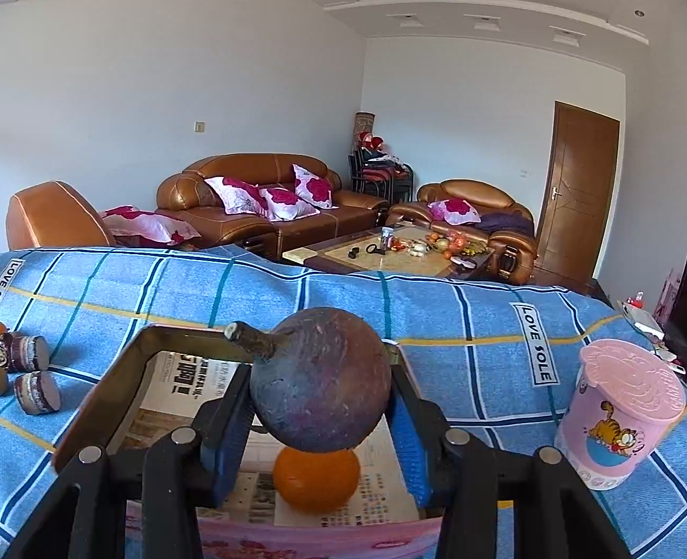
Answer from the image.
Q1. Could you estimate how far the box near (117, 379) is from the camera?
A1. ~6.9 inches

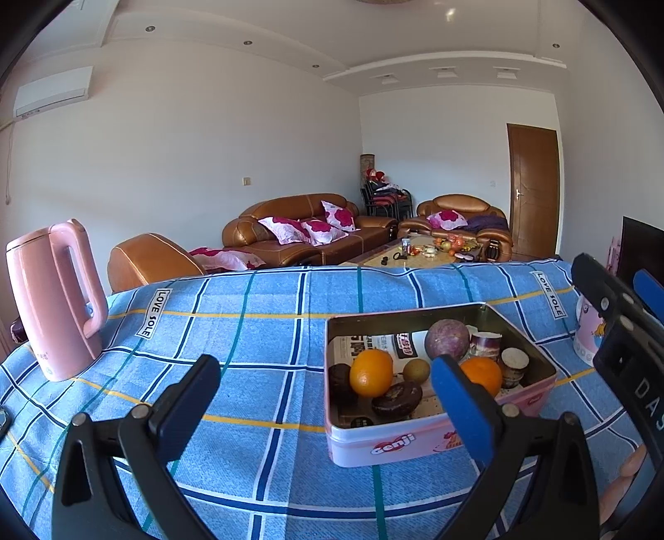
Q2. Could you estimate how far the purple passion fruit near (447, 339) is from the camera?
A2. ~8.8 inches

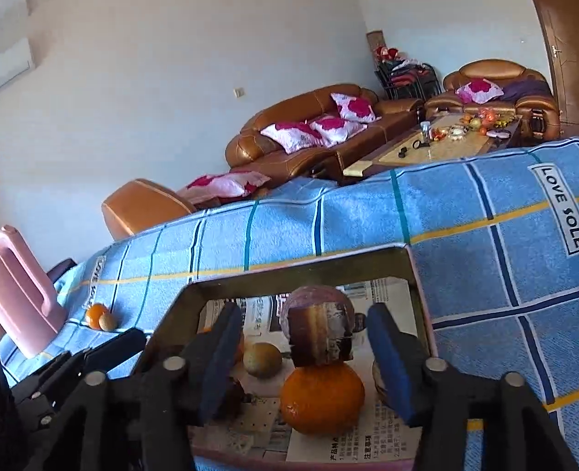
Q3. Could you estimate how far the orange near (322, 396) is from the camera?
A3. ~5.1 inches

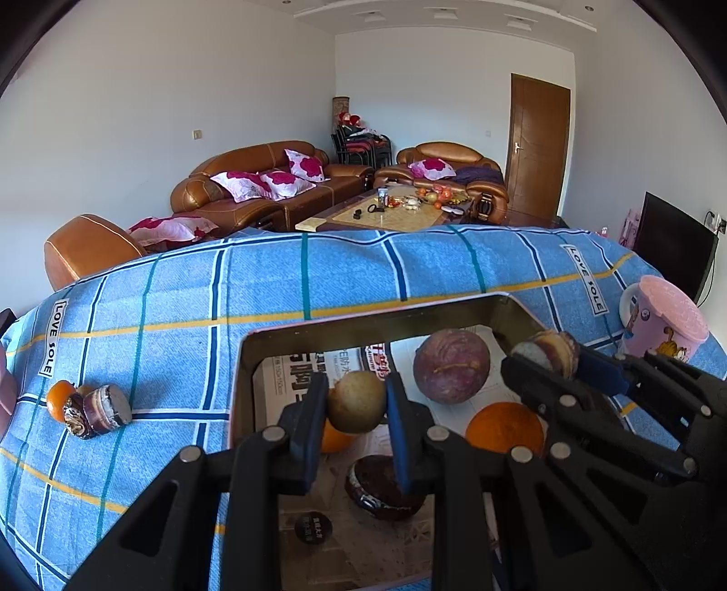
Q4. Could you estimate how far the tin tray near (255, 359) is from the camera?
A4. ~7.1 inches

